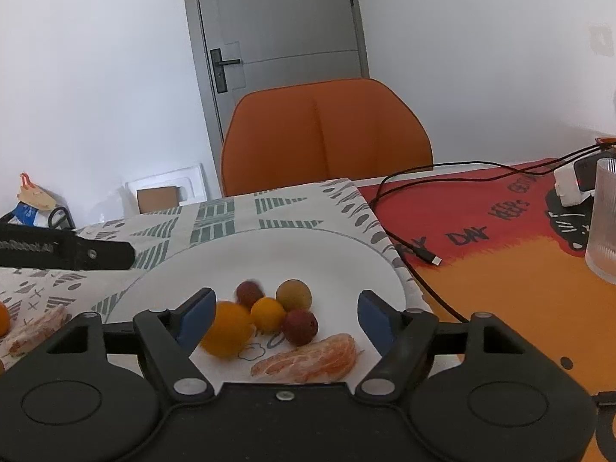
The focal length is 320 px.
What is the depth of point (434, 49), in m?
0.911
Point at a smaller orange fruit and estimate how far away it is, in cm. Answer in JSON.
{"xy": [267, 315], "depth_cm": 20.7}
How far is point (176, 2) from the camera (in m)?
1.328
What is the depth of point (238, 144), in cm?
68.5
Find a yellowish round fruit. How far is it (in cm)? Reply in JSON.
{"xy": [294, 295], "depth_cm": 22.5}
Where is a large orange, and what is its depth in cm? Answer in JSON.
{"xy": [228, 329], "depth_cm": 18.5}
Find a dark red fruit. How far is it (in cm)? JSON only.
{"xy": [300, 326], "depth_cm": 19.5}
